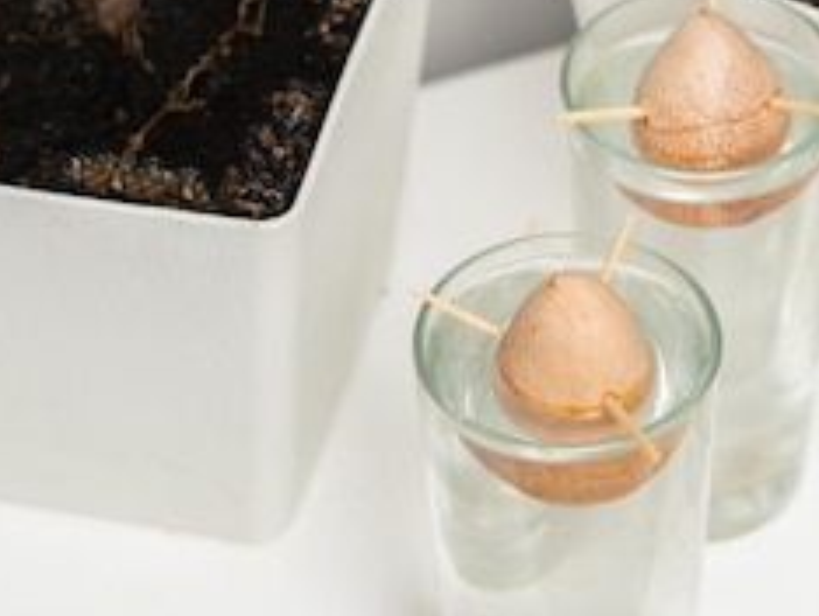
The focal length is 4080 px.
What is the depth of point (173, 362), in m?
0.875
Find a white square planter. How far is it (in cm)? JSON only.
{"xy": [103, 281], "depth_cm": 86.0}
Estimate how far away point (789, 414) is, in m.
0.903
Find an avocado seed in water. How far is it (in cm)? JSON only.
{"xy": [708, 99], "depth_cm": 84.7}
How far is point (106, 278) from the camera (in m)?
0.859
